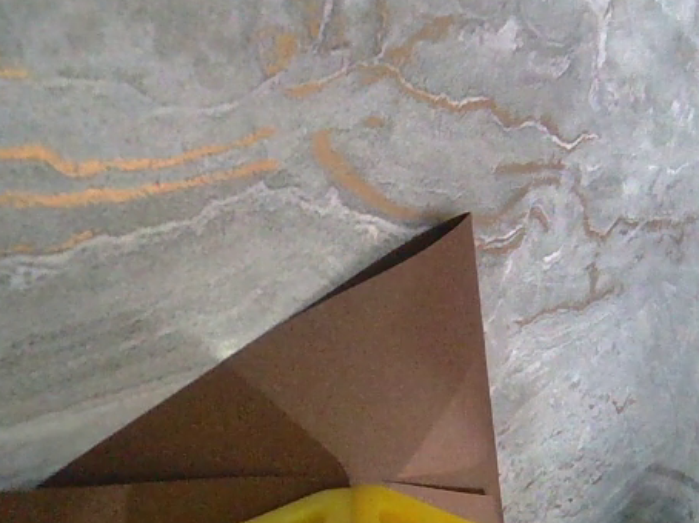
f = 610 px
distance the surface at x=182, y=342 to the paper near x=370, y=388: 0.032 m.
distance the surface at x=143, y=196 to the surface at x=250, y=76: 0.018 m.
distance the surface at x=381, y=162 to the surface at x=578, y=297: 0.071 m.
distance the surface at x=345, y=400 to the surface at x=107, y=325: 0.037 m.
